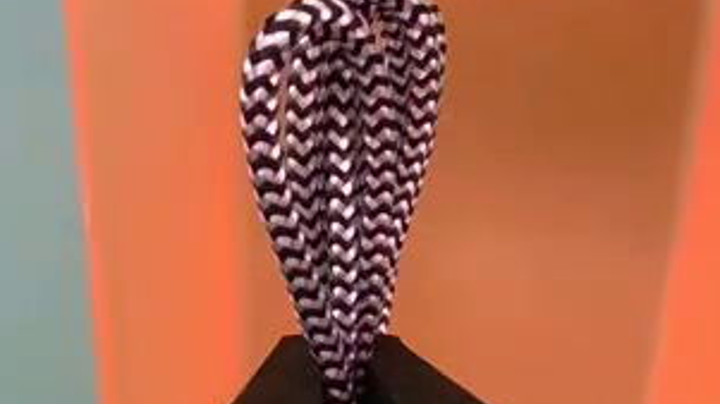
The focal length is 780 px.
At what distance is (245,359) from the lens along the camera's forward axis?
9.32 inches

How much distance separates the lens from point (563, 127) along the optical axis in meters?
0.202

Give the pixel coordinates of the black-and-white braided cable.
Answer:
(340, 132)

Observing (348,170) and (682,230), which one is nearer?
(348,170)

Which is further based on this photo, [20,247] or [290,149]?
[20,247]

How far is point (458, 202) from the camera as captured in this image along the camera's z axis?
0.211 m

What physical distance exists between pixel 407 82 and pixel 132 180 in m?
0.156

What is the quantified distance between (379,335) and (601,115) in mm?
120

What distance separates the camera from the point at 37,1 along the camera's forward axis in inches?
9.32

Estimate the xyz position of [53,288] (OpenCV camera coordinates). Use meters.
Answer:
(-0.102, 0.029, 0.253)

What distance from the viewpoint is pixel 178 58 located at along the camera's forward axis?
22.7 centimetres

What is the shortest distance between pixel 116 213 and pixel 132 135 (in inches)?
1.02

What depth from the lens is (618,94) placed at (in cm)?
19.9

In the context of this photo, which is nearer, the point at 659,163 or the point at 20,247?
the point at 659,163

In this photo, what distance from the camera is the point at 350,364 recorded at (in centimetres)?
9.7

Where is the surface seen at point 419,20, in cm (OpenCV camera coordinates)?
(0.7, -2.3, 10.2)

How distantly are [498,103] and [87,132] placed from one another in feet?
0.408

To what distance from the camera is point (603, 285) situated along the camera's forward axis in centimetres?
20.8

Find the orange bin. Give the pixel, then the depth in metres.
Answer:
[156, 180], 0.236 metres
